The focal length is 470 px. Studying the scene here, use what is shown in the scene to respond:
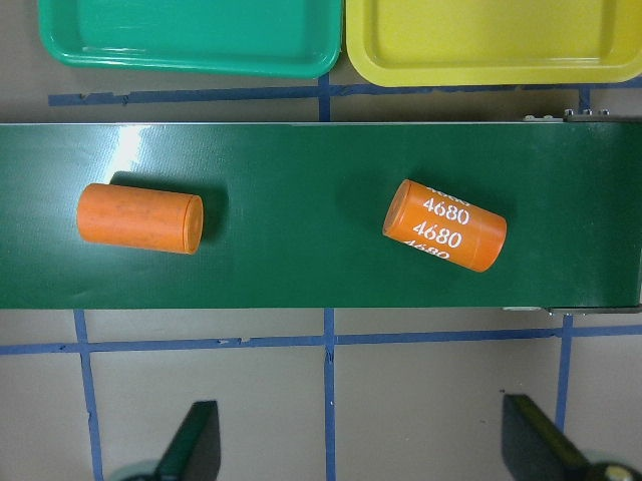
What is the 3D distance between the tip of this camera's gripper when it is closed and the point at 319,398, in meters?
0.33

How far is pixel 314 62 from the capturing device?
1.286ft

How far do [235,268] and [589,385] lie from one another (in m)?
0.38

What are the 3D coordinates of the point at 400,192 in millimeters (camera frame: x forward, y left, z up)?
(351, -58, 36)

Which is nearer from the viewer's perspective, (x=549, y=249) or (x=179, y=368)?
(x=549, y=249)

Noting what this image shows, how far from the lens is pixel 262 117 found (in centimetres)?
42.3

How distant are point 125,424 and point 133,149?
0.29m

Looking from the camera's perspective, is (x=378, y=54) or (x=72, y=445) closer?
(x=378, y=54)

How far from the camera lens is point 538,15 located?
40.6cm

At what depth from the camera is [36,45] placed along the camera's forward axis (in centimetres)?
41.2

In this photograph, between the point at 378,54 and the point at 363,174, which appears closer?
the point at 363,174

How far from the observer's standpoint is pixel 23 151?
0.36m

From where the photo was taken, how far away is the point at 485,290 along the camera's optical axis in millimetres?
381

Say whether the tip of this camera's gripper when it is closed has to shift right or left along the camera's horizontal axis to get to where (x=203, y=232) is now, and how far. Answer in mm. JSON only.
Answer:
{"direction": "left", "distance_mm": 108}

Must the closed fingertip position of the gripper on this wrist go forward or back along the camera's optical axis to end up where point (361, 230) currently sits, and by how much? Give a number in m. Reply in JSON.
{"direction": "forward", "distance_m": 0.213}

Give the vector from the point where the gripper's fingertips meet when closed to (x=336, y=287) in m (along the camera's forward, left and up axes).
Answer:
(0.220, 0.001, 0.020)

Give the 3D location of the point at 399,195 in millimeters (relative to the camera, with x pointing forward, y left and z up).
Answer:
(350, -58, 34)

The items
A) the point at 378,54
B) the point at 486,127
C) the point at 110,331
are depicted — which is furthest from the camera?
the point at 110,331

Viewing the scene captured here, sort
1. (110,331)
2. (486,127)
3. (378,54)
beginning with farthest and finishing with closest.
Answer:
1. (110,331)
2. (378,54)
3. (486,127)

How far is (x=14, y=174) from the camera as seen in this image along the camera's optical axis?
1.201ft

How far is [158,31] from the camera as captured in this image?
16.04 inches

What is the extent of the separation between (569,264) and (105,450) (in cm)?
48.7

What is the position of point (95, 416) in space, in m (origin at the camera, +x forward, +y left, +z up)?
(0.482, 0.235, -0.182)

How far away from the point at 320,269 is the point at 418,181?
0.342 feet

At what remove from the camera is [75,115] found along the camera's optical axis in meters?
0.42

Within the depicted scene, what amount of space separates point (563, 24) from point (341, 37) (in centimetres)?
19.7

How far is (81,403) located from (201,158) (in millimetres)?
301
